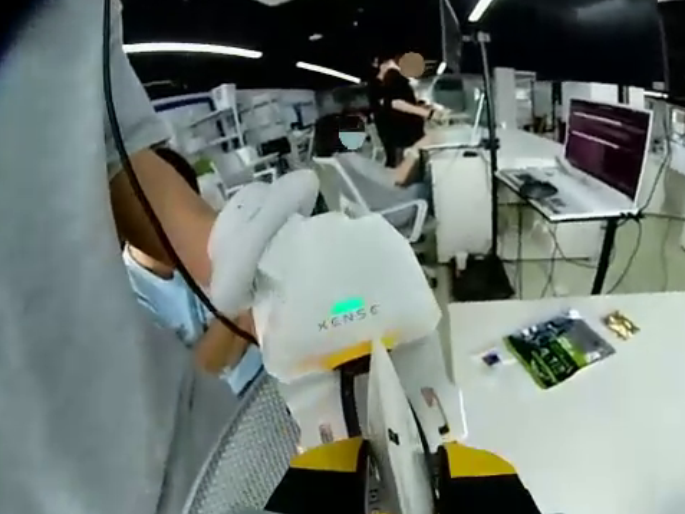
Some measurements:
Query: So which is further, the surface at (570,290) or the surface at (250,440)?
Result: The surface at (570,290).
Query: Does the camera see the surface at (559,386) at a greater distance than the surface at (394,421)? (yes/no)
Result: Yes.
Query: The surface at (457,168) further away than the surface at (210,102)? (yes/no)
Result: No.
Query: How far does the camera sit from the surface at (411,216)? Report lengths in meters.
Result: Approx. 1.58 m.
Query: What's the straight distance from the surface at (250,440) over to the surface at (394,421)? Report lengths in meters.
Result: Approx. 0.11 m.
